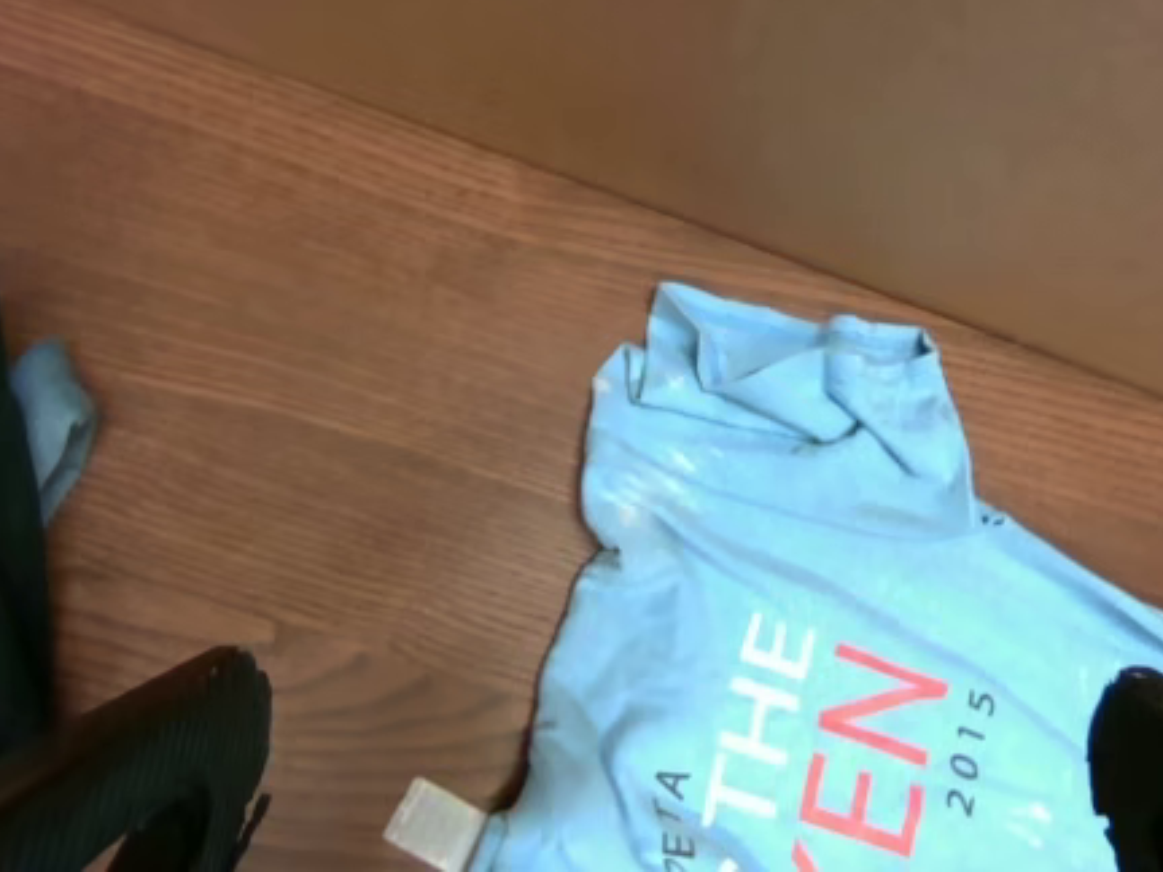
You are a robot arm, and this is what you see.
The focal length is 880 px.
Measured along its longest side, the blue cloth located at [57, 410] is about 0.061 m.
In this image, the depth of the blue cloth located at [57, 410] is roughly 0.335 m.
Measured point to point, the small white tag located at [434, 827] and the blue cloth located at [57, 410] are 0.224 m apart.
